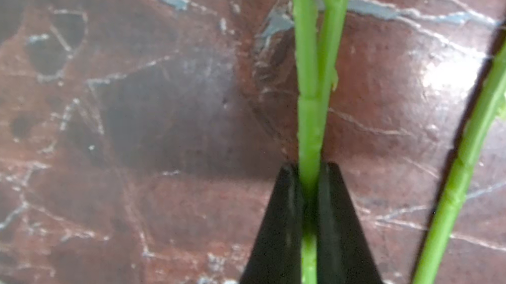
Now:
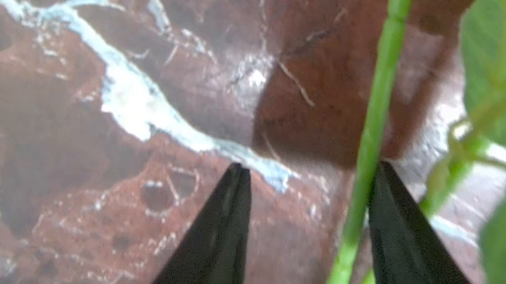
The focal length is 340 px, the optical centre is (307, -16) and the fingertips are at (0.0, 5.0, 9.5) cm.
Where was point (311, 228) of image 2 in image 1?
[226, 50]
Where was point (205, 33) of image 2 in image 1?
out of view
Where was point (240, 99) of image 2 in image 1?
out of view
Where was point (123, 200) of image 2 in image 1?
[9, 70]
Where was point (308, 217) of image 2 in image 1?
[219, 36]
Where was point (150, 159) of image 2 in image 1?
[26, 6]
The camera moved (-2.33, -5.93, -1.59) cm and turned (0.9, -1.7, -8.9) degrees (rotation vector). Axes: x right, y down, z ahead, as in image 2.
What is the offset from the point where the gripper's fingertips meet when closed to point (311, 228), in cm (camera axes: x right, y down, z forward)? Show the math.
Same point in image 1: (226, 50)
Lens distortion: small
With the camera's turn undone = (226, 50) rotated by (-0.9, 1.7, 8.9) degrees = (227, 43)
Parallax in y = 43 - 228 = -185 px
Pixels from centre = 43 - (-16) = 59 px
Depth = (focal length · move down - pixels from centre · move ahead) / parallax = (340 · (-5.93) - 59 · (-1.59)) / (-185) = (-2016.2 - (-93.81)) / (-185) = -1922.39 / (-185) = 10.4 cm
Right of the camera ≈ 0.1 cm
Down from the camera ≈ 7.0 cm
Offset = (right, down, depth) - fingertips = (0.1, 7.0, 10.4) - (0.0, 5.0, 9.5) = (0.1, 2.0, 0.9) cm
Between the fingers? no
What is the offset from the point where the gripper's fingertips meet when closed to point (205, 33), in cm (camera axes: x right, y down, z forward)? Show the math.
Same point in image 1: out of view, so can't triangulate
Depth by eye ≈ 9.9 cm
Right of the camera = (x - centre x) · depth / focal length = (205 - 307) · 9.9 / 340 = -3.0 cm
Down from the camera = (y - centre y) · depth / focal length = (33 - (-16)) · 9.9 / 340 = 1.4 cm
Offset = (right, down, depth) - fingertips = (-3.0, 1.4, 9.9) - (0.0, 5.0, 9.5) = (-3.0, -3.6, 0.4) cm
Between the fingers? no
